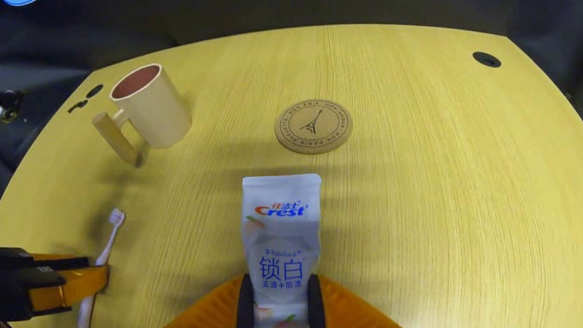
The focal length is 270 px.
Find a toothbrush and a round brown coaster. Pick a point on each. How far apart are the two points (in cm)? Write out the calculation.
Toothbrush: at (118, 213), depth ~ 27.8 cm
Round brown coaster: at (315, 121), depth ~ 32.5 cm
Offset in the image plane ~ 27.0 cm
Depth offset = 32.5 - 27.8 = 4.7 cm
Distance = sqrt(offset in the image plane**2 + depth offset**2) = sqrt(27.0**2 + 4.7**2) = 27.4 cm
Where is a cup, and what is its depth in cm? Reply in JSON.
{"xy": [148, 100], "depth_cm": 28.6}
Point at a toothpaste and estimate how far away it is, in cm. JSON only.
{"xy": [282, 199], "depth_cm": 14.6}
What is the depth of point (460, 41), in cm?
38.5
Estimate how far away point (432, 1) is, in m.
0.36
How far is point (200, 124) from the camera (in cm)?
36.7
